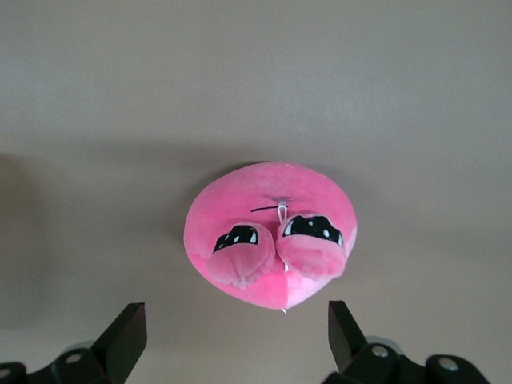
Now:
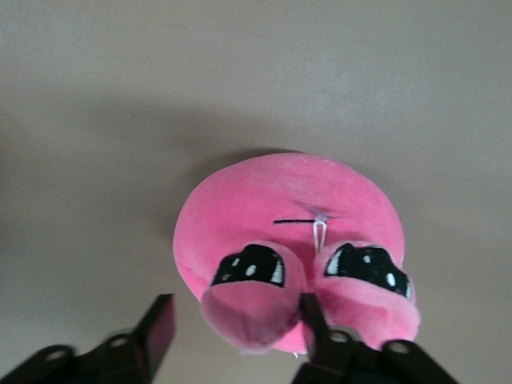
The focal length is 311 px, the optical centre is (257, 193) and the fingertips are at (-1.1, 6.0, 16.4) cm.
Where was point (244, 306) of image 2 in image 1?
[233, 258]
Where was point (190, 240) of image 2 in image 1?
[195, 234]
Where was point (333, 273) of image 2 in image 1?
[288, 233]
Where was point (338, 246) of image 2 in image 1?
[291, 218]
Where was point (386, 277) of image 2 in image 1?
[322, 232]
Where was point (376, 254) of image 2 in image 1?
[317, 220]
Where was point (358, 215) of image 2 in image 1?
[311, 199]
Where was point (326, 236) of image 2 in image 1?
[287, 215]
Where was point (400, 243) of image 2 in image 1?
[349, 217]
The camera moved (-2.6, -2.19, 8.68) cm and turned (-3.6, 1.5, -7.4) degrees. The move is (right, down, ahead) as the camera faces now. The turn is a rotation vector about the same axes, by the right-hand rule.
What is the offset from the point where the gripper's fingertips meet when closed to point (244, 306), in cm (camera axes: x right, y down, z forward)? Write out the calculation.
Same point in image 1: (233, 258)
Lens distortion: small
Without the rotation = (233, 258) rotated by (3.6, -1.5, 7.4) degrees = (218, 234)
Shift in y = 234 - 306 = -72 px
Pixels from centre = 234 - 193 = 41 px
Depth = (focal length * move down - pixels from centre * move ahead) / shift = (311 * (-2.19) - 41 * 8.68) / (-72) = (-681.09 - 355.88) / (-72) = -1036.97 / (-72) = 14.4 cm
Right of the camera = (x - centre x) * depth / focal length = (244 - 257) * 14.4 / 311 = -0.6 cm
Down from the camera = (y - centre y) * depth / focal length = (306 - 193) * 14.4 / 311 = 5.2 cm
From the fingertips = (right, down, depth) - fingertips = (-0.6, 5.2, 14.4) - (-1.1, 6.0, 16.4) = (0.5, -0.8, -2.0) cm
Between the fingers? yes
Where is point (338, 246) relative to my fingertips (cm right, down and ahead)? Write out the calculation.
Same point in image 1: (291, 218)
Lens distortion: small
Without the rotation = (291, 218) rotated by (3.6, -1.5, 7.4) degrees = (280, 202)
Shift in x = 280 - 338 = -58 px
Pixels from centre = 280 - 257 = 23 px
Depth = (focal length * move right - pixels from centre * move ahead) / shift = (311 * (-2.6) - 23 * 8.68) / (-58) = (-808.6 - 199.64) / (-58) = -1008.24 / (-58) = 17.4 cm
Right of the camera = (x - centre x) * depth / focal length = (338 - 257) * 17.4 / 311 = 4.5 cm
Down from the camera = (y - centre y) * depth / focal length = (246 - 193) * 17.4 / 311 = 3.0 cm
From the fingertips = (right, down, depth) - fingertips = (4.5, 3.0, 17.4) - (-1.1, 6.0, 16.4) = (5.6, -3.0, 1.0) cm
Between the fingers? no
